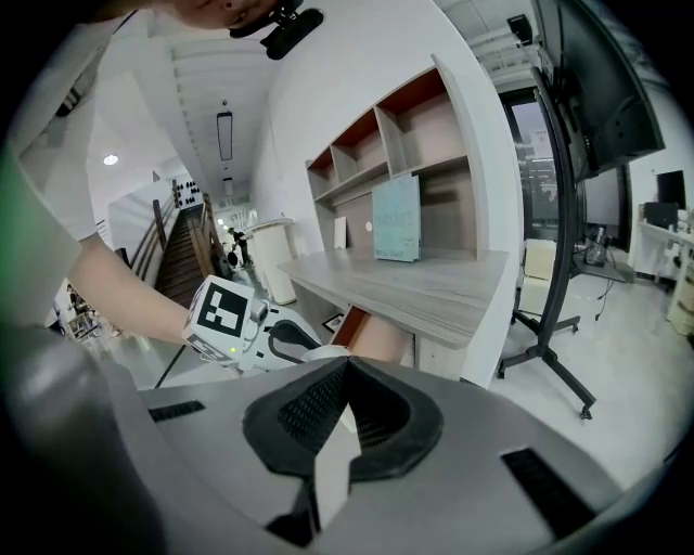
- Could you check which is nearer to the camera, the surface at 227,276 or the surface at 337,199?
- the surface at 337,199
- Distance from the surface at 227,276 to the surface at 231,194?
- approximately 221.6 cm
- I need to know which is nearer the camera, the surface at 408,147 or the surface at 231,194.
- the surface at 408,147
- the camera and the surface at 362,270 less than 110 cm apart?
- yes
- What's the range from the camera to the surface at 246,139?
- approximately 210.2 cm
